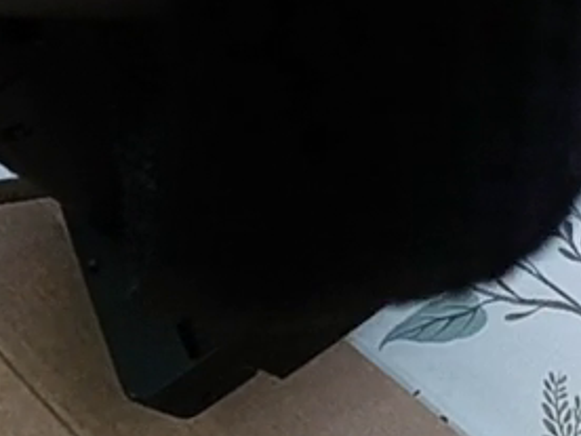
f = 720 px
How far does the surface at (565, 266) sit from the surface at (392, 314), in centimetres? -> 5.8 centimetres
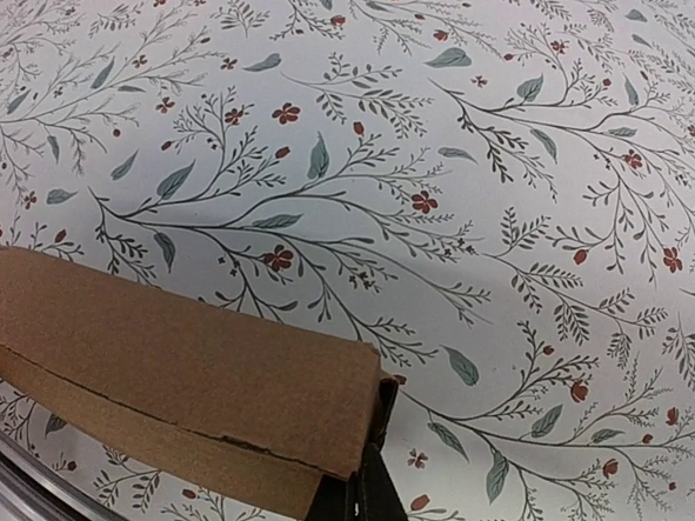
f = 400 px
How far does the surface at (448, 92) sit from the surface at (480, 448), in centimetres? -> 21.9 centimetres
